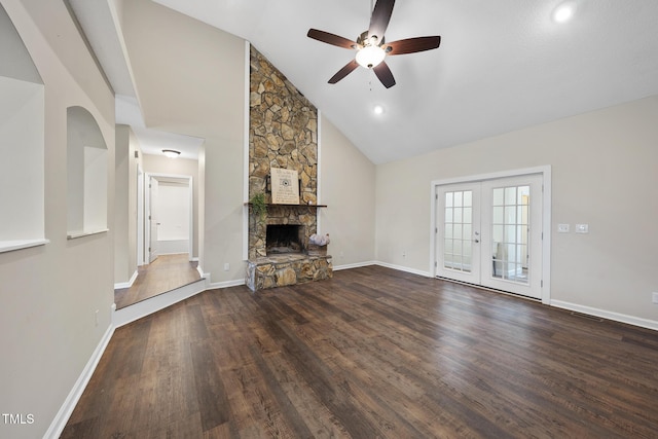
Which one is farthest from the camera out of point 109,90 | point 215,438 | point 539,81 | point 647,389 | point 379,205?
point 379,205

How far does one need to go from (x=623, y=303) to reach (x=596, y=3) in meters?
3.44

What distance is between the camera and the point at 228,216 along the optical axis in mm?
4445

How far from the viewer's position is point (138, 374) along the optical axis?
199 cm

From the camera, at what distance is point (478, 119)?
13.4 feet

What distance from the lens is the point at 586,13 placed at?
97.9 inches

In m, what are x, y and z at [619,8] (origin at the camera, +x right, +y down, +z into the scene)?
(2.87, -2.08, 2.39)

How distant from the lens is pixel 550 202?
3625mm

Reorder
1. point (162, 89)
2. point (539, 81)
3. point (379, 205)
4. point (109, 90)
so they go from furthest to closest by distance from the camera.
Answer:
point (379, 205), point (162, 89), point (539, 81), point (109, 90)

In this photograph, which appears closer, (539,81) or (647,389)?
(647,389)

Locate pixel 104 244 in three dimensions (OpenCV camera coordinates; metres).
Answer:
(-2.34, 0.26, 2.53)

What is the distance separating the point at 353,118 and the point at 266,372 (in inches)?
196

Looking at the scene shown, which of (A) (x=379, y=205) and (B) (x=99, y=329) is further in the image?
(A) (x=379, y=205)

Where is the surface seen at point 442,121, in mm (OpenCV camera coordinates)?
(2077, -1785, 4434)

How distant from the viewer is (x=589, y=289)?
330 cm

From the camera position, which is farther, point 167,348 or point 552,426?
point 167,348

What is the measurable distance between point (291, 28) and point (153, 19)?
208 centimetres

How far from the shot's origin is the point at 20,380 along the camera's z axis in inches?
45.3

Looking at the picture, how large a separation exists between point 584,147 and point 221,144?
5557 mm

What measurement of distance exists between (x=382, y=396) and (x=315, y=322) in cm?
134

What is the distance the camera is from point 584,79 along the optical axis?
3.00 m

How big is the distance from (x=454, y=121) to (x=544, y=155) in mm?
1434

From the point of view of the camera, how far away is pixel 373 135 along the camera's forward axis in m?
5.57
